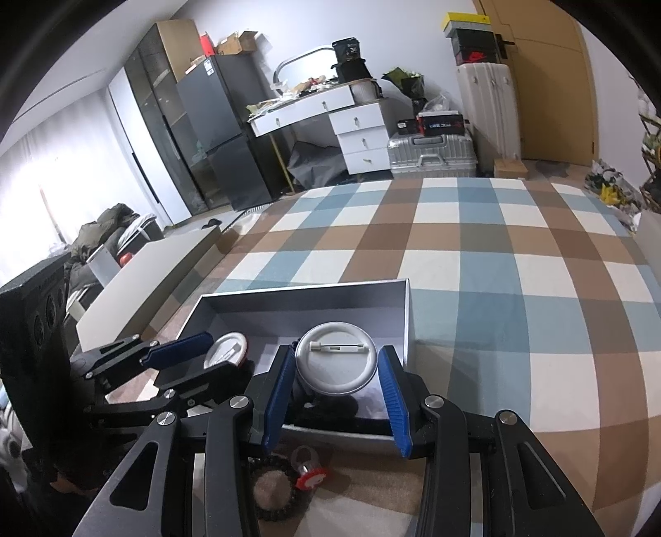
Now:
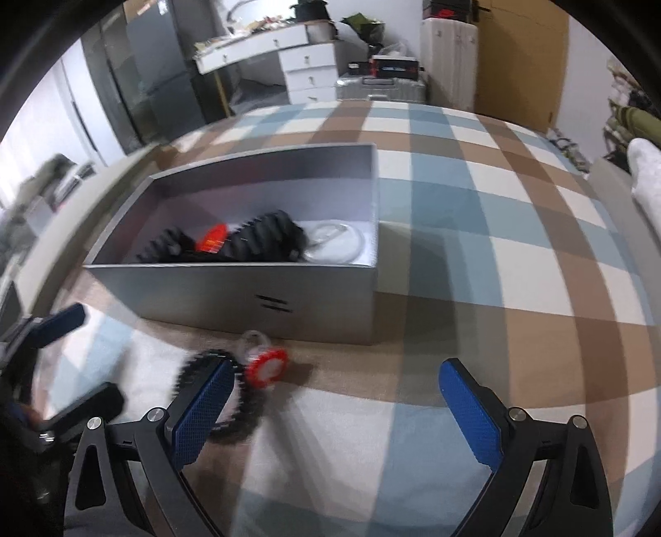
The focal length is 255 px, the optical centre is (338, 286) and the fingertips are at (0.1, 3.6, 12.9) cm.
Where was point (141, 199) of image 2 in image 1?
[197, 311]
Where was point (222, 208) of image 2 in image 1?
[274, 325]
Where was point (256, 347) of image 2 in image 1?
[305, 461]
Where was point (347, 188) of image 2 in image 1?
[387, 316]
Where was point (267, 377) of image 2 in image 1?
[313, 484]
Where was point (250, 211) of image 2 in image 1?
[300, 329]
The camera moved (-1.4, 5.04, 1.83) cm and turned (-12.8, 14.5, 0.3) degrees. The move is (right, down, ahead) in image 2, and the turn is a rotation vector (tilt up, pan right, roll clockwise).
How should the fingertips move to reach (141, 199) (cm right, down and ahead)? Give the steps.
Match in image 1: (197, 311)
Lens distortion: too large to triangulate
Estimated depth ≈ 14.6 cm
Right of the camera ≈ -15.4 cm
Down from the camera ≈ -6.8 cm
Offset = (right, down, depth) - fingertips = (-15.4, -6.8, 14.6) - (0.1, 3.6, 12.9) = (-15.5, -10.4, 1.7) cm
If I closed now, would that point be between the fingertips? no
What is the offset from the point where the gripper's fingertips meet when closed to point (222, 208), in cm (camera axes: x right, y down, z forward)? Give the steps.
Match in image 1: (274, 325)
Lens distortion: too large to triangulate
Estimated depth ≈ 18.1 cm
Right of the camera ≈ -9.1 cm
Down from the camera ≈ -6.2 cm
Offset = (right, down, depth) - fingertips = (-9.1, -6.2, 18.1) - (0.1, 3.6, 12.9) = (-9.2, -9.8, 5.2) cm
If I closed now, would that point be between the fingertips? no
